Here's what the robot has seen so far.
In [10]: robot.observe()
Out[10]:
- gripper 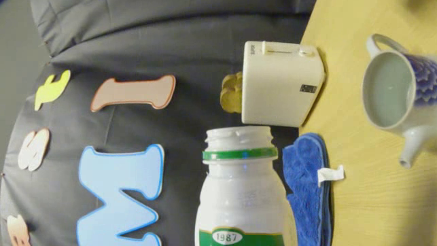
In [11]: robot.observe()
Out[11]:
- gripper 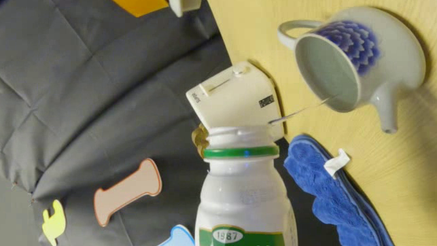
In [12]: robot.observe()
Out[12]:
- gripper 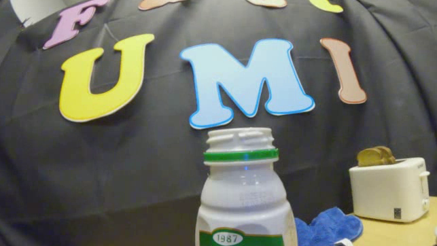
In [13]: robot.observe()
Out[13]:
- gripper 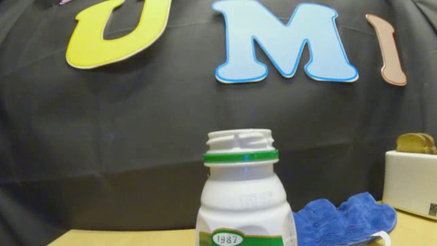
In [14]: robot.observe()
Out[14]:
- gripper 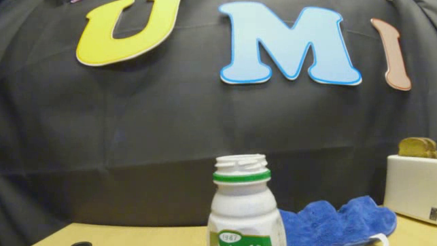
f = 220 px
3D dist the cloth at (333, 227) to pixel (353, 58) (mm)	511
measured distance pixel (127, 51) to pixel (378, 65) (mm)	721
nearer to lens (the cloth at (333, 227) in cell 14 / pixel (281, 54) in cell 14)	cloth at (333, 227) in cell 14
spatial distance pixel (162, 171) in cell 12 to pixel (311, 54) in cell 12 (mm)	656
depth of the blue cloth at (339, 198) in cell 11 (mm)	315
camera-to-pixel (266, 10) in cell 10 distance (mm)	565
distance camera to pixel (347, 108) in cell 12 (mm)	642
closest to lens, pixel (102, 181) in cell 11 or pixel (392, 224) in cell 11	pixel (392, 224) in cell 11
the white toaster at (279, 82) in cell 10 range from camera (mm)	404
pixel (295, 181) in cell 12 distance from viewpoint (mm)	556
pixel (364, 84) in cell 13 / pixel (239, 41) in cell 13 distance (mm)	361
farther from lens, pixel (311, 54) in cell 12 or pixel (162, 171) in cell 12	pixel (311, 54) in cell 12
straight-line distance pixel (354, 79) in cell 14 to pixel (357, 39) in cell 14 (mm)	175
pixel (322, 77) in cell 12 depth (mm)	673
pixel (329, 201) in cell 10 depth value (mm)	315
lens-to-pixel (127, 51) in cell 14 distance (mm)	543
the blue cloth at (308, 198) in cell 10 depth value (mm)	335
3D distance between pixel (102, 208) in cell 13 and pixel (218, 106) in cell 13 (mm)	412
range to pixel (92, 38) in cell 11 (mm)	692
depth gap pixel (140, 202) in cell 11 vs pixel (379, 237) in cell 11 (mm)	360
